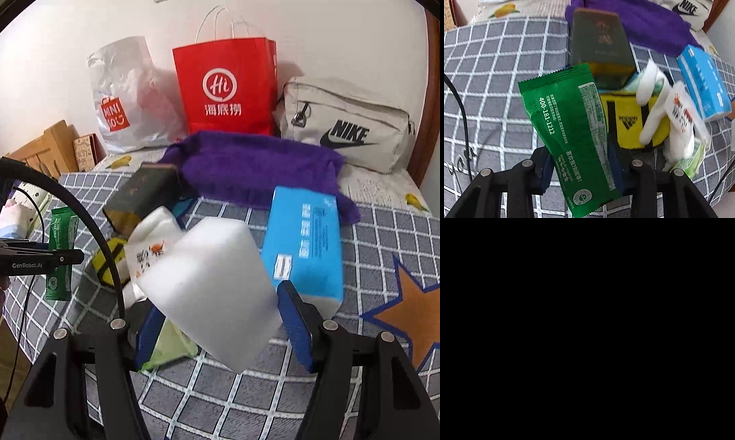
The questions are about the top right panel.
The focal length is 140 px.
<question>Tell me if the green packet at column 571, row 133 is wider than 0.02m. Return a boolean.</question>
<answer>True</answer>
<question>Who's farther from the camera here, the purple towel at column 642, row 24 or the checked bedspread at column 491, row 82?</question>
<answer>The more distant is the purple towel.</answer>
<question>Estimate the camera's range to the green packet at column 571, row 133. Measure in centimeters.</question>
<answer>9.9cm, roughly.</answer>
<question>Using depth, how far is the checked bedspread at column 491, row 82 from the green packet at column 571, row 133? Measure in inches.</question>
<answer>Looks like 6.7in.</answer>
